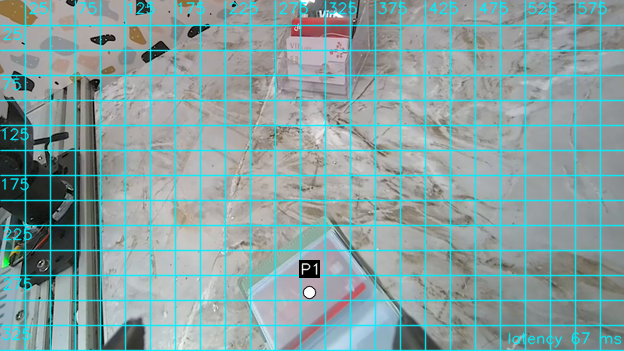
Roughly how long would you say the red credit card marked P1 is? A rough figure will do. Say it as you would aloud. Three inches
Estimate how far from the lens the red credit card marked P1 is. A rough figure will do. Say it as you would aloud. Twelve inches
